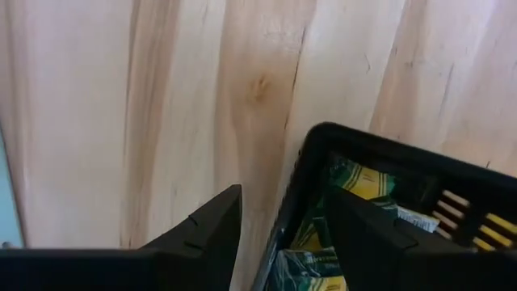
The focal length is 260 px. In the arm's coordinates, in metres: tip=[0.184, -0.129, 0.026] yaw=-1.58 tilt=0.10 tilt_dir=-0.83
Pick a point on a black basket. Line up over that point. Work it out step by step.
Black basket: pixel (455, 200)
Going straight down, the gripper lands at: (273, 161)
Gap right in the picture ≈ 0.091 m
Gap up in the picture ≈ -0.015 m
Picture right, in the arm's axes = (cos(yaw), sin(yaw)) = (cos(-1.58), sin(-1.58)) = (-0.009, -1.000)
Picture up, in the arm's axes = (-sin(yaw), cos(yaw)) = (1.000, -0.009)
Move = gap right × picture right + gap up × picture up = 0.091 × (-0.009, -1.000) + (-0.015) × (1.000, -0.009) = (-0.016, -0.091) m
Target = tip + move = (0.184, -0.129) + (-0.016, -0.091) = (0.168, -0.220) m
Length of the move = √((-0.016)² + (-0.091)²) = 0.092 m
Lined up already (within 0.02 m)? 0.092 ≥ 0.02, so no
